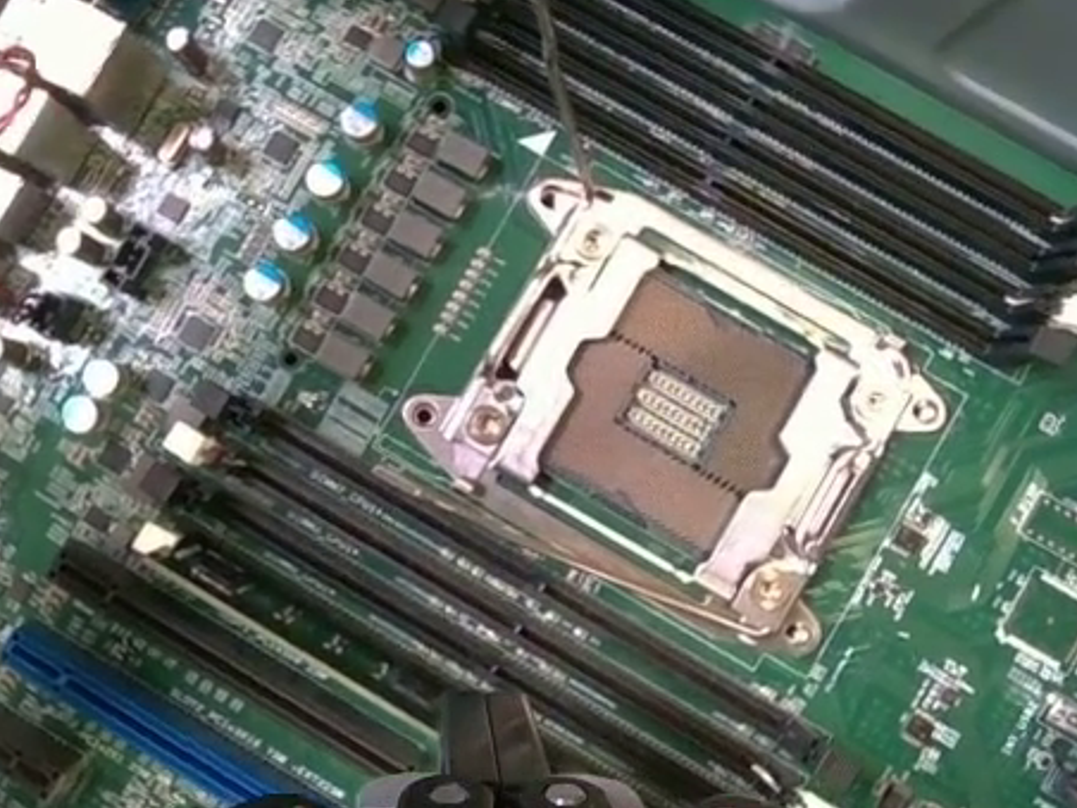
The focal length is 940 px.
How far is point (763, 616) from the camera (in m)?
0.200
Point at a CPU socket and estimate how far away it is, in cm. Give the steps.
Position in the image: (668, 392)
Edge pixels: (507, 322), (843, 516)
Span in the image = √((843 - 507)² + (516 - 322)²) = 388 px
Actual span ≈ 8.3 cm
Depth = focal length · actual span / span in the image = 940 · 8.3 / 388 = 20.1 cm
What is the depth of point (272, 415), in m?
0.206
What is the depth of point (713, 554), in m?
0.198
